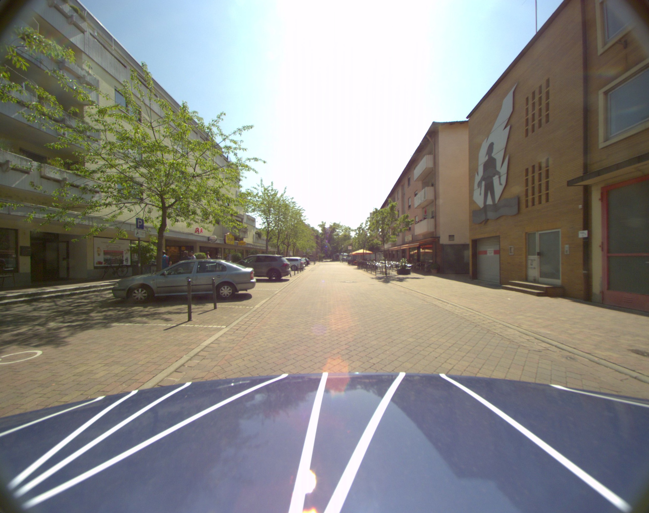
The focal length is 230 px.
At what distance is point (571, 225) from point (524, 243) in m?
2.12

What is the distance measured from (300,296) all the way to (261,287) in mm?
3009

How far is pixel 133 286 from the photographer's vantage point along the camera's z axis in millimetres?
7106

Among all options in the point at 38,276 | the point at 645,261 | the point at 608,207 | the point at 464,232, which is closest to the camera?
the point at 645,261

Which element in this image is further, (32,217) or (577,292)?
(32,217)

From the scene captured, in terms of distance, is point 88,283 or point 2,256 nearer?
point 2,256

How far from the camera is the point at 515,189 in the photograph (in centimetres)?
1020

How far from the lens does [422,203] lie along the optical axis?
21.4 m

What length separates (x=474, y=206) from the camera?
44.6 feet

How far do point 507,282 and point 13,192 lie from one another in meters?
21.4

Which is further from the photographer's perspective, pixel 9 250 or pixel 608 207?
pixel 9 250

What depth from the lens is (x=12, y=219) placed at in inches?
310

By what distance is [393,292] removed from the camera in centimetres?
1063

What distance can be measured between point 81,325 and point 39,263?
39.1 feet

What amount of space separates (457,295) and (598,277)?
3.82 metres

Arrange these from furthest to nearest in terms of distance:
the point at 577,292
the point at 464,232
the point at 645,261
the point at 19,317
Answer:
1. the point at 464,232
2. the point at 577,292
3. the point at 19,317
4. the point at 645,261

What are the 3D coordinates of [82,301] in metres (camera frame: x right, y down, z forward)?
(-8.84, 1.54, 8.28)

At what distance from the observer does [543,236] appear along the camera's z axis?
882 centimetres

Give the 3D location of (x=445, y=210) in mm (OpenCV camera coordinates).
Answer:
(9918, -3989, 18883)

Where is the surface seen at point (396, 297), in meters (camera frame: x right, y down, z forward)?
(2.84, 1.55, 9.14)

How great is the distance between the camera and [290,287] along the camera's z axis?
41.4 ft

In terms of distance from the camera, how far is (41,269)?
1168cm

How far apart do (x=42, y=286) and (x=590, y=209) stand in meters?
21.7
